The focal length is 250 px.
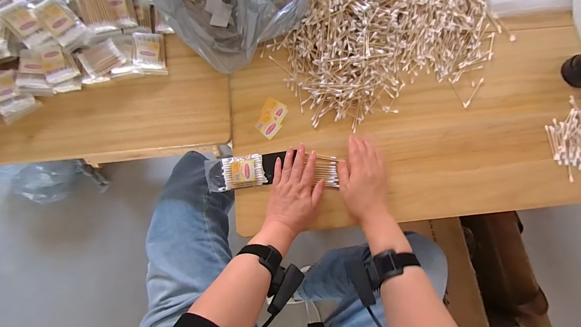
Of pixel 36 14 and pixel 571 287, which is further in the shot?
pixel 571 287

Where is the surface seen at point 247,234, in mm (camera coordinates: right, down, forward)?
(-78, 131, 465)

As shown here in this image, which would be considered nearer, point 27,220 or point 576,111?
point 576,111

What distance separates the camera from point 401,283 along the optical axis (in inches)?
13.88

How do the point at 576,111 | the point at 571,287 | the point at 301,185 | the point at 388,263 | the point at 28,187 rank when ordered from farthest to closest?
the point at 28,187 → the point at 571,287 → the point at 576,111 → the point at 301,185 → the point at 388,263

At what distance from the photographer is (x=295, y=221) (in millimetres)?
428

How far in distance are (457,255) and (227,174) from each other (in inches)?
22.71

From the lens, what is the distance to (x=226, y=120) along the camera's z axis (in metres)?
0.509

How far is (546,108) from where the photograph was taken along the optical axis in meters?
0.512

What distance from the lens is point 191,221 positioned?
51.0 cm

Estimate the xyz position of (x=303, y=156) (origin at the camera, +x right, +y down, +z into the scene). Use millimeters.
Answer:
(24, -14, 483)

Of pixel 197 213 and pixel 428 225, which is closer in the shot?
pixel 197 213

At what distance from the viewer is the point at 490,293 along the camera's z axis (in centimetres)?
66.7

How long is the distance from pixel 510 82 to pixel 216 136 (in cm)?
61.6

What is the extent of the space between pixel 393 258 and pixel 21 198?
1170 mm

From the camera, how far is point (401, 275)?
1.175 feet

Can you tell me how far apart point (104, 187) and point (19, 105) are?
0.554 meters

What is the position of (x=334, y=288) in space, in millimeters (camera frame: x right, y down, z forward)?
(113, 318, 644)

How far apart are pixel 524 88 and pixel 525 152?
13.5 cm

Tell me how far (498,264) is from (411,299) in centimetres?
49.4

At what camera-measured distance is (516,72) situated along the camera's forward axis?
534mm

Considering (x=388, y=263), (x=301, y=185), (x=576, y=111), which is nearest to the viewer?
(x=388, y=263)

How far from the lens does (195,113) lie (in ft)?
1.663
